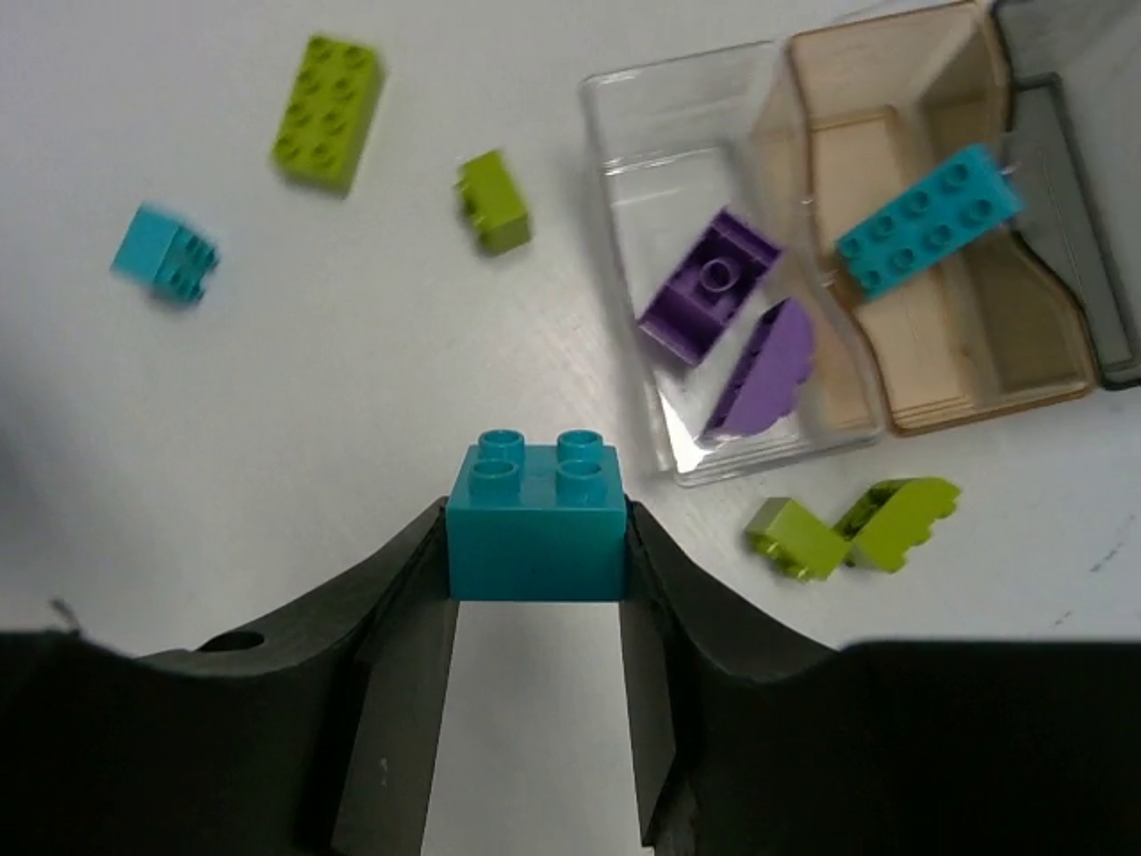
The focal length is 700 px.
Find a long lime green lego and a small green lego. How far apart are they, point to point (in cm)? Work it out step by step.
Long lime green lego: at (323, 132), depth ≈ 30.8 cm
Small green lego: at (492, 204), depth ≈ 29.3 cm
Offset across the image ≈ 8.5 cm
Depth offset = 30.8 - 29.3 = 1.5 cm
Distance = √(offset across the image² + depth offset²) = √(8.5² + 1.5²) = 8.6 cm
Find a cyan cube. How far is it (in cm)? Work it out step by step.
Location: (537, 512)
Edges: (446, 515), (626, 515)
Size in the image = 626 - 446 = 180 px
True size ≈ 3.2 cm
Distance from the camera = focal length · true size / size in the image = 700 · 3.2 / 180 = 12.4 cm
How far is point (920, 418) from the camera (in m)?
0.316
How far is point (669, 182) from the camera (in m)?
0.327
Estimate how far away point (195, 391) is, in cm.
31.6
